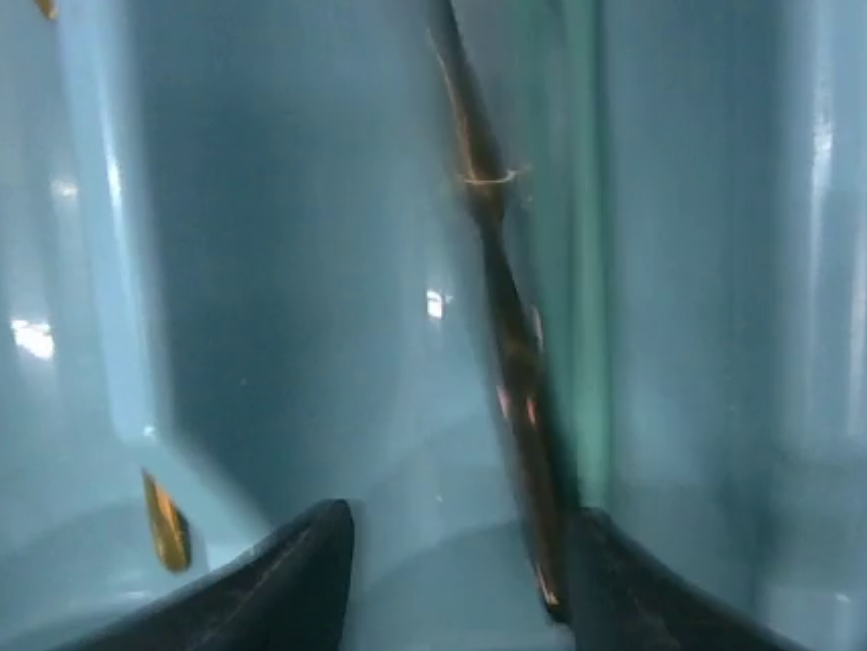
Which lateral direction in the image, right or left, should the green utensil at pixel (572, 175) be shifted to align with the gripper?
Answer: left
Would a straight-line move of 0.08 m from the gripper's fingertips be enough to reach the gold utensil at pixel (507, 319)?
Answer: Yes
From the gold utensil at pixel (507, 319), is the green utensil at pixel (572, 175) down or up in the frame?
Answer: up
